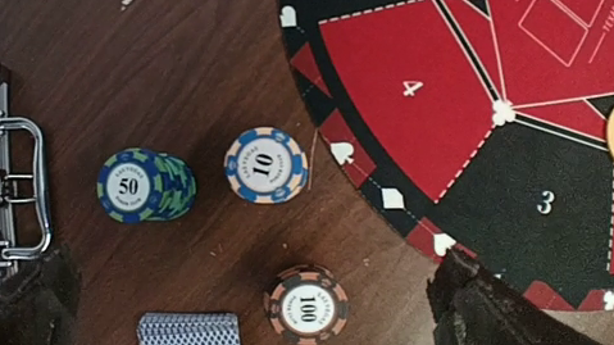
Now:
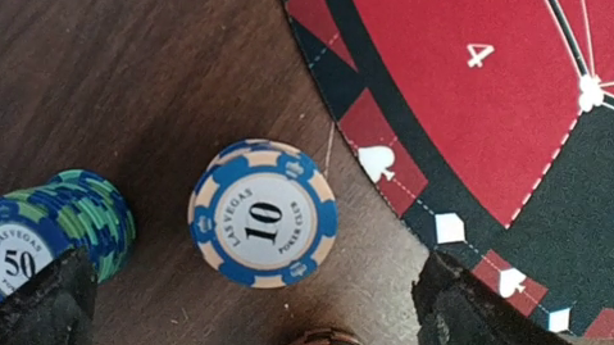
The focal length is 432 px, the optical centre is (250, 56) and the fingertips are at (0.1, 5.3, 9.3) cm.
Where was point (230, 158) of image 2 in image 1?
[248, 132]
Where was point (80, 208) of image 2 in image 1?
[166, 161]
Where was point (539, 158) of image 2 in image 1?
[459, 156]
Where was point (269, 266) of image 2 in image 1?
[264, 190]
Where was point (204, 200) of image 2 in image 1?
[233, 152]
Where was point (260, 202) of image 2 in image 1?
[261, 154]
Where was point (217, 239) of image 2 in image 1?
[238, 173]
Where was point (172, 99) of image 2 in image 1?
[223, 113]
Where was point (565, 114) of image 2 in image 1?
[481, 127]
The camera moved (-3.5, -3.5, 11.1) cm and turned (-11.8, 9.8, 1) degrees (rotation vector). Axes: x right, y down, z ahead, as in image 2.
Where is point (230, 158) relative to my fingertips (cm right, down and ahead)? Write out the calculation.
In image 1: (248, 132)
Lens distortion: small
Without the rotation = (248, 132) rotated by (11.8, -9.8, -1) degrees = (174, 43)
Shift in y = 43 − 158 = -115 px
Pixels from centre = 43 − 56 = -13 px
Depth = (focal length × move down − pixels from centre × move ahead) / shift = (432 × (-3.5) − (-13) × 11.1) / (-115) = (-1512 − (-144.3)) / (-115) = -1367.7 / (-115) = 11.9 cm
Right of the camera = (x − centre x) × depth / focal length = (230 − 250) × 11.9 / 432 = -0.6 cm
Down from the camera = (y − centre y) × depth / focal length = (158 − 56) × 11.9 / 432 = 2.8 cm
From the fingertips = (right, down, depth) − fingertips = (-0.6, 2.8, 11.9) − (0.1, 5.3, 9.3) = (-0.7, -2.5, 2.6) cm
Is that point where the fingertips would close? no
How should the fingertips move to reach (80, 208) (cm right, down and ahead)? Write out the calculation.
In image 1: (166, 161)
Lens distortion: large, but it has little effect on this depth
Without the rotation = (166, 161) rotated by (11.8, -9.8, -1) degrees = (91, 75)
Shift in y = 75 − 208 = -133 px
Pixels from centre = 75 − 56 = 19 px
Depth = (focal length × move down − pixels from centre × move ahead) / shift = (432 × (-3.5) − 19 × 11.1) / (-133) = (-1512 − 210.9) / (-133) = -1722.9 / (-133) = 13.0 cm
Right of the camera ≈ -5.6 cm
Down from the camera ≈ 5.0 cm
From the fingertips = (right, down, depth) − fingertips = (-5.6, 5.0, 13.0) − (0.1, 5.3, 9.3) = (-5.7, -0.3, 3.7) cm
Is that point where the fingertips would close? no
